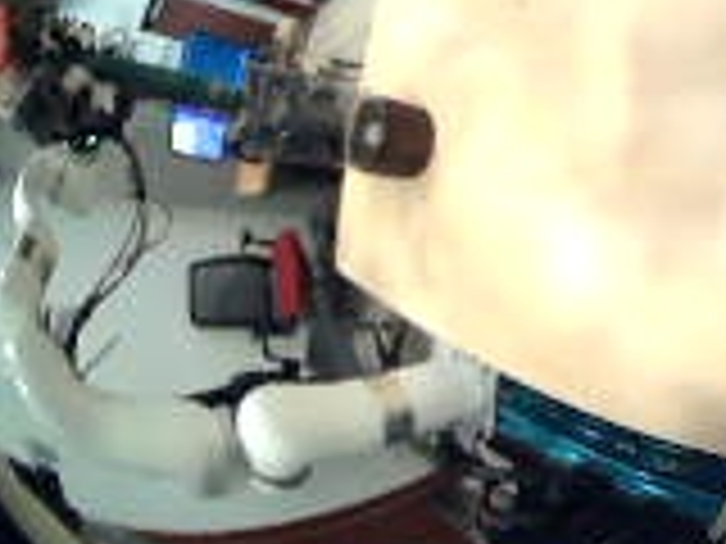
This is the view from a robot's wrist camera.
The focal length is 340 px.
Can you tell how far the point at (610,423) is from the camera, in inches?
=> 12.9
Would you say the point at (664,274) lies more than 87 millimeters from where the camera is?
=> yep
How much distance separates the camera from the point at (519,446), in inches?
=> 18.0
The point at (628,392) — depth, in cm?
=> 25.7
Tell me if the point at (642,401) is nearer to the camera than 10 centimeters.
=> nope
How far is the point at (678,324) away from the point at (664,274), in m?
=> 0.045
